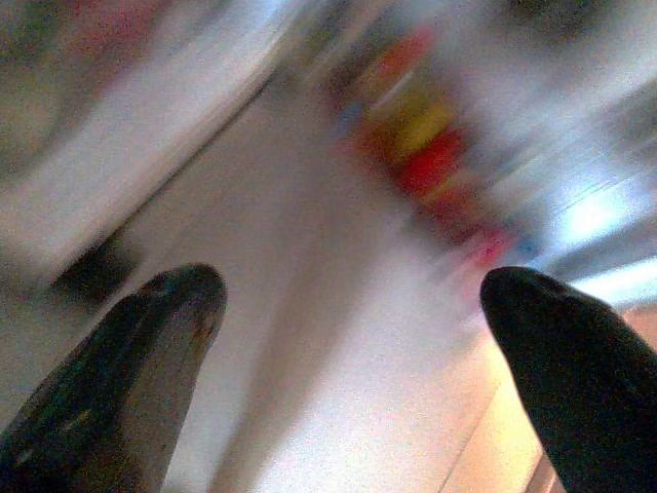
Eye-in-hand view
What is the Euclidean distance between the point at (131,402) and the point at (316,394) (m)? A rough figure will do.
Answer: 0.72
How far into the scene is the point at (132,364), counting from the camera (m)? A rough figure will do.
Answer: 0.06
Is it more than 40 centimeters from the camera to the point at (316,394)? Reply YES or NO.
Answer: YES
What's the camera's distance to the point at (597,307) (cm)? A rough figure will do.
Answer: 7
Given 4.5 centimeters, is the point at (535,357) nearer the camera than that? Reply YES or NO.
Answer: NO
